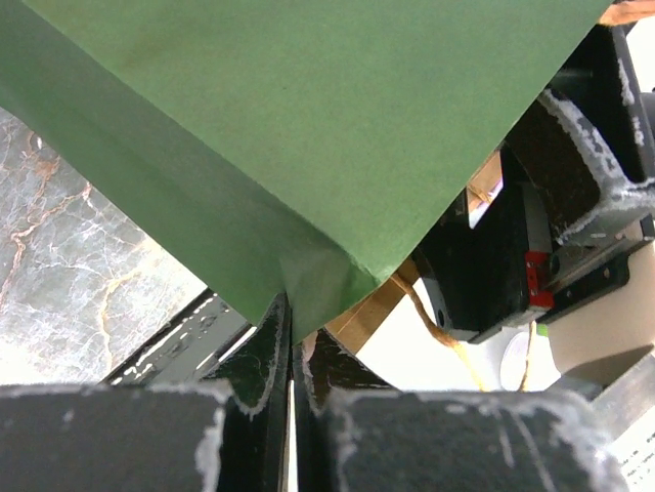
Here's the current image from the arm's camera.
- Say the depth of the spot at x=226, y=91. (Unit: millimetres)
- 97 millimetres.
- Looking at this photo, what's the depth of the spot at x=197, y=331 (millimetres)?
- 343 millimetres.
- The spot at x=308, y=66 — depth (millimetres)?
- 99 millimetres.
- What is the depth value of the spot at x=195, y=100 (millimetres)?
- 96 millimetres.
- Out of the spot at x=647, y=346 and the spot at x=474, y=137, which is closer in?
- The spot at x=474, y=137.
